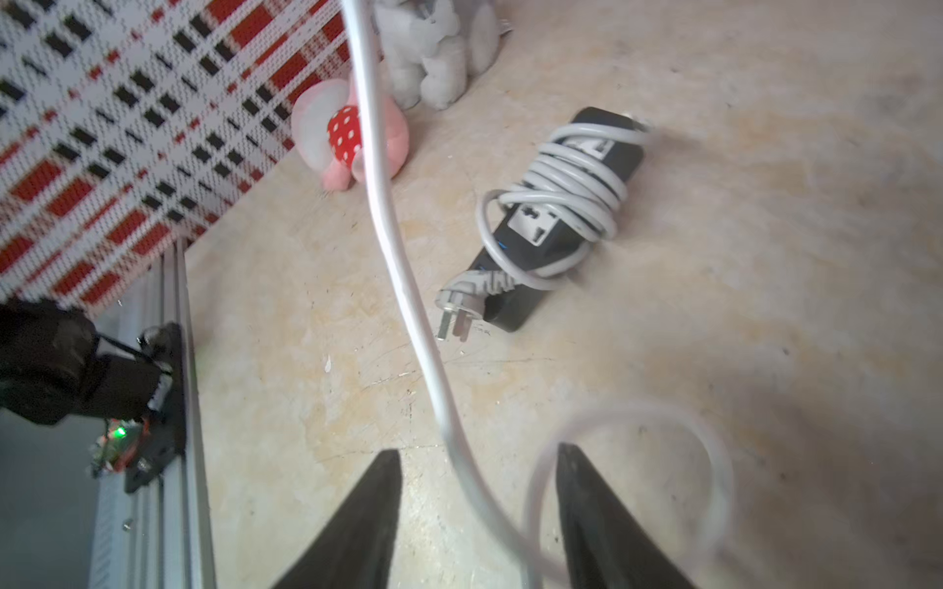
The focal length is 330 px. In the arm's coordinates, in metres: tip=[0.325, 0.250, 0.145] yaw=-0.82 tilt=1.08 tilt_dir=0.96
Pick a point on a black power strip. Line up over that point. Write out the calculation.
Black power strip: at (535, 244)
Where the gripper would land: (556, 501)
Error right in the image ~ 0.012 m (measured parallel to the ground, though from here the point appears left of the landing spot)
Error up in the image ~ 0.142 m
Image right, in the arm's axes = (cos(yaw), sin(yaw)) = (cos(-0.82), sin(-0.82)) = (0.682, -0.731)
Image up, in the arm's axes = (-sin(yaw), cos(yaw)) = (0.731, 0.682)
Move = error right * image right + error up * image up = 0.012 * (0.682, -0.731) + 0.142 * (0.731, 0.682) = (0.112, 0.088) m
New position = tip + move = (0.325, 0.250) + (0.112, 0.088) = (0.437, 0.338) m
Length of the move = sqrt(0.112**2 + 0.088**2) = 0.142 m
Already lined up (within 0.02 m)? 0.142 >= 0.02, so no
